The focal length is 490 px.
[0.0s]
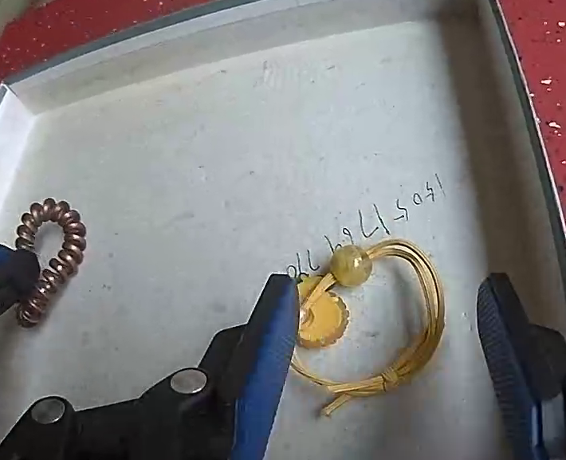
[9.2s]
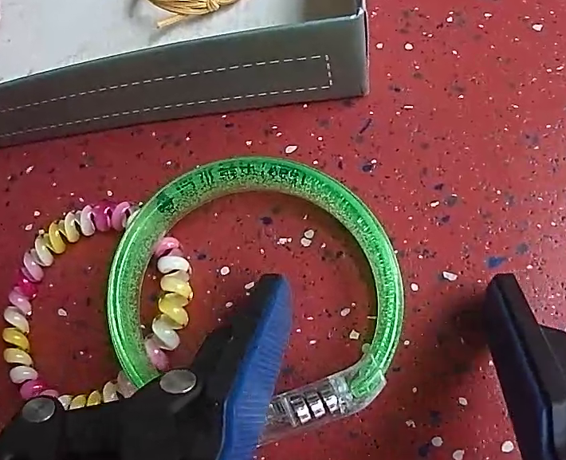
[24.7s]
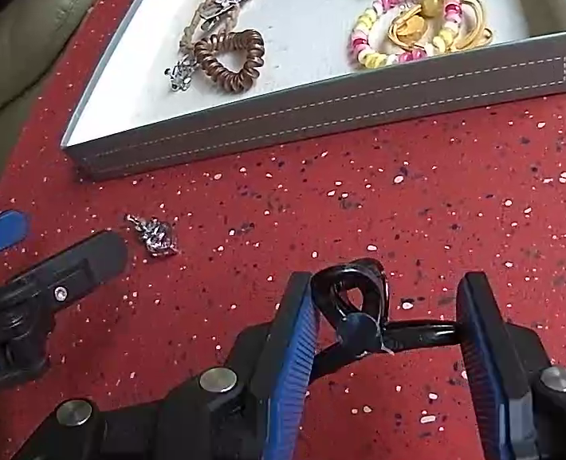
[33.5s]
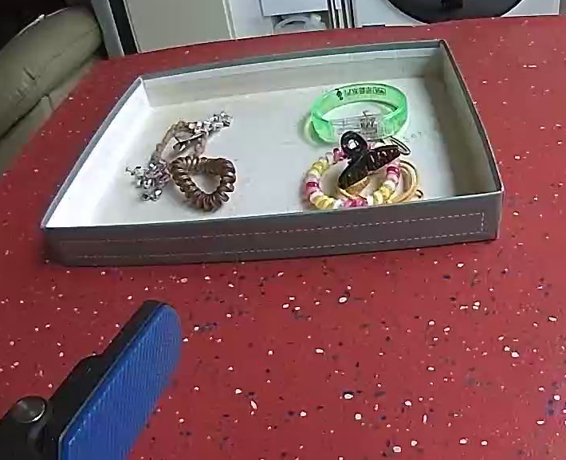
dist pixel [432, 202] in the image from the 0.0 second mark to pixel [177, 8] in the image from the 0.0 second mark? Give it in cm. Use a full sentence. A straight line from pixel [432, 202] in the image from the 0.0 second mark to pixel [177, 8] in the image from the 0.0 second mark would be 22.9 cm long.
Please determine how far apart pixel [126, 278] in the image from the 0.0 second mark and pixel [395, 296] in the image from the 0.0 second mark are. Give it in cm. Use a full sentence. The distance from pixel [126, 278] in the image from the 0.0 second mark to pixel [395, 296] in the image from the 0.0 second mark is 11.4 cm.
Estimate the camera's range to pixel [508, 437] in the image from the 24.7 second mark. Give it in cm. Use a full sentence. Pixel [508, 437] in the image from the 24.7 second mark appears at a camera distance of 6.4 cm.
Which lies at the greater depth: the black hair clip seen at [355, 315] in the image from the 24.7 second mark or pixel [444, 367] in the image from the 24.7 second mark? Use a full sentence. Of the black hair clip seen at [355, 315] in the image from the 24.7 second mark and pixel [444, 367] in the image from the 24.7 second mark, the more distant from the viewpoint is pixel [444, 367] in the image from the 24.7 second mark.
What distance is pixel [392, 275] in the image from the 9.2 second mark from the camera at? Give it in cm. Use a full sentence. From where the picture was taken, pixel [392, 275] in the image from the 9.2 second mark is about 12.0 cm away.
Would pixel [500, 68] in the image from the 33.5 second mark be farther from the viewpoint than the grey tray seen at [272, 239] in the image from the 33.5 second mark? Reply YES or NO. YES
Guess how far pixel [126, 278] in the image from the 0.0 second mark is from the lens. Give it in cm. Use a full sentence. The camera is separated from pixel [126, 278] in the image from the 0.0 second mark by 20.3 cm.
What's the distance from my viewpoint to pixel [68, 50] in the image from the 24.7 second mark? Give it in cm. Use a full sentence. The distance from the camera to pixel [68, 50] in the image from the 24.7 second mark comes out to 45.6 cm.
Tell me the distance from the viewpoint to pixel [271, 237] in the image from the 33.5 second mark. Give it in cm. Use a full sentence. Along the camera's viewing axis, pixel [271, 237] in the image from the 33.5 second mark is 27.7 cm out.
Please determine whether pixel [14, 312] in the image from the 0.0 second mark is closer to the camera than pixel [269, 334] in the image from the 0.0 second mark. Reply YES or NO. NO
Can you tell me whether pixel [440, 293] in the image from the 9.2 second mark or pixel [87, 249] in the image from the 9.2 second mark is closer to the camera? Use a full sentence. Looking at pixel [440, 293] in the image from the 9.2 second mark and pixel [87, 249] in the image from the 9.2 second mark, what sits nearer the lens is pixel [440, 293] in the image from the 9.2 second mark.
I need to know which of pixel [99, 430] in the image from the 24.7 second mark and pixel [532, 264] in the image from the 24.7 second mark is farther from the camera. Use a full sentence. Between pixel [532, 264] in the image from the 24.7 second mark and pixel [99, 430] in the image from the 24.7 second mark, the one that lies farther from the camera is pixel [532, 264] in the image from the 24.7 second mark.
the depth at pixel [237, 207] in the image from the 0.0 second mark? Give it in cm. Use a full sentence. The distance from the camera to pixel [237, 207] in the image from the 0.0 second mark is 19.6 cm.
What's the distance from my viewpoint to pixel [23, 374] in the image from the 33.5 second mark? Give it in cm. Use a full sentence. The depth at pixel [23, 374] in the image from the 33.5 second mark is 26.5 cm.
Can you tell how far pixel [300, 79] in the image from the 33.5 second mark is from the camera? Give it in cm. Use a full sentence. Judging by eye, pixel [300, 79] in the image from the 33.5 second mark is 42.6 cm from the camera.
